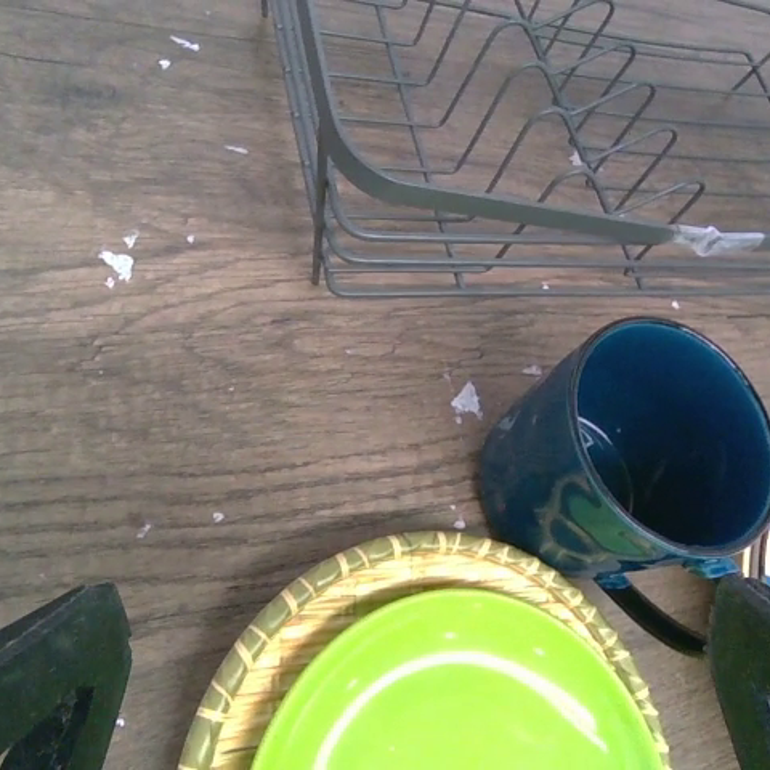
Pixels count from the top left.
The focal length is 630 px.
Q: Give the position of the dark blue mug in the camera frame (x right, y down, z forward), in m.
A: 0.103, 0.035, 0.293
